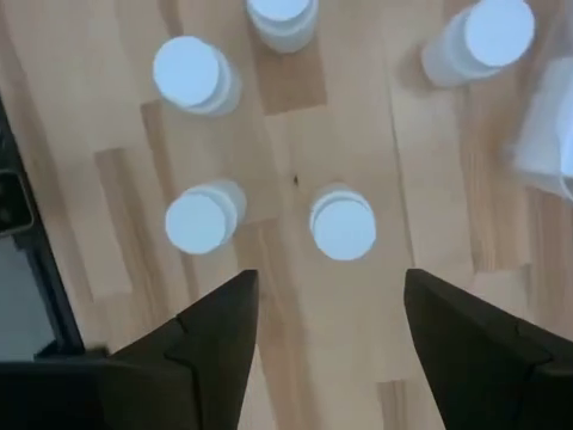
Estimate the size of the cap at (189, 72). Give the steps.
Real size ≈ 3.5 cm
Edge pixels: (157, 54), (216, 87)
Apparent size = √((216 − 157)² + (87 − 54)²) = 68 px
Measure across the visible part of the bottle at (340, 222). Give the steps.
Real size ≈ 3.7 cm
Edge pixels: (309, 222), (375, 222)
Apparent size = 375 − 309 = 66 px
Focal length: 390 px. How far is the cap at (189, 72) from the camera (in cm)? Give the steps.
Distance from the camera = focal length × real size / apparent size = 390 × 3.5 / 68 = 20.1 cm
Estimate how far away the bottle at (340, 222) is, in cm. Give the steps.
Distance from the camera = focal length × real size / apparent size = 390 × 3.7 / 66 = 21.9 cm
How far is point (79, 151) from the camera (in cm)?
28.5
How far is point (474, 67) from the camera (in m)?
0.211
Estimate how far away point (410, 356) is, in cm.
31.2
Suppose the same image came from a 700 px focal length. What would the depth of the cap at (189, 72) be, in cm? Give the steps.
Distance from the camera = focal length × real size / apparent size = 700 × 3.5 / 68 = 36.0 cm
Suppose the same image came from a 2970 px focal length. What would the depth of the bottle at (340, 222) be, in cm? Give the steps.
Distance from the camera = focal length × real size / apparent size = 2970 × 3.7 / 66 = 166.5 cm
